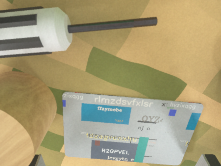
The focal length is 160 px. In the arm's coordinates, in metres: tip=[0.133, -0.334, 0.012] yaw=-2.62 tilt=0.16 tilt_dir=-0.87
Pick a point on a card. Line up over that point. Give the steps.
Card: at (128, 127)
Spot straight below the gripper: (120, 149)
Error right in the image ~ 0.005 m
Error up in the image ~ 0.020 m
Image right, in the arm's axes = (cos(yaw), sin(yaw)) = (cos(-2.62), sin(-2.62)) = (-0.867, -0.498)
Image up, in the arm's axes = (-sin(yaw), cos(yaw)) = (0.498, -0.867)
Move = error right * image right + error up * image up = 0.005 * (-0.867, -0.498) + 0.020 * (0.498, -0.867) = (0.006, -0.020) m
New position = tip + move = (0.133, -0.334) + (0.006, -0.020) = (0.139, -0.354) m
Distance to move = sqrt(0.006**2 + (-0.020)**2) = 0.021 m
Already lined up (within 0.02 m)? 0.021 >= 0.02, so no
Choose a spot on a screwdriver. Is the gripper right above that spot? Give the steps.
Screwdriver: at (35, 31)
Spot straight below the gripper: (120, 149)
Error right in the image ~ -0.037 m
Error up in the image ~ 0.082 m
Image right, in the arm's axes = (cos(yaw), sin(yaw)) = (cos(-2.62), sin(-2.62)) = (-0.867, -0.498)
Image up, in the arm's axes = (-sin(yaw), cos(yaw)) = (0.498, -0.867)
Move = error right * image right + error up * image up = -0.037 * (-0.867, -0.498) + 0.082 * (0.498, -0.867) = (0.073, -0.053) m
New position = tip + move = (0.133, -0.334) + (0.073, -0.053) = (0.206, -0.387) m
Distance to move = sqrt(0.073**2 + (-0.053)**2) = 0.090 m
Lined up (within 0.02 m)? 0.090 >= 0.02, so no
